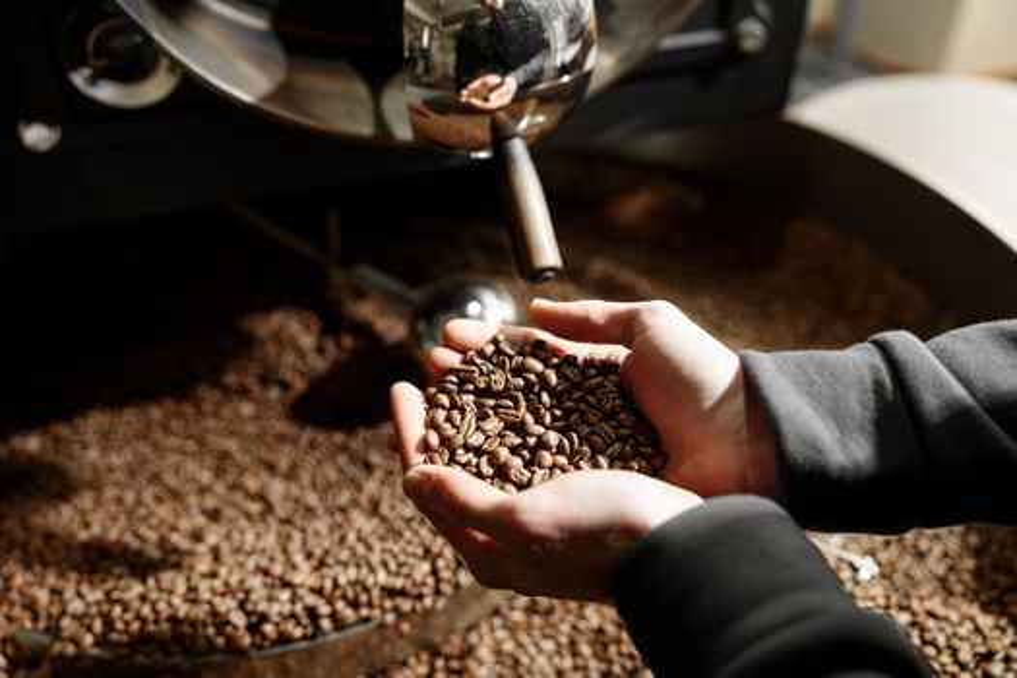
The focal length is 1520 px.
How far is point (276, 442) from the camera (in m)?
1.256
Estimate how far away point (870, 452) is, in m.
0.888
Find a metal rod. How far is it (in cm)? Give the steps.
Location: (525, 204)
Endpoints: (500, 113), (545, 279)
Apparent size = sqrt((545 - 500)^2 + (279 - 113)^2) = 172 px
True size: about 9.5 cm
Depth = focal length * true size / apparent size = 1520 * 9.5 / 172 = 84.0 cm
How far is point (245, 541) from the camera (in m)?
1.149
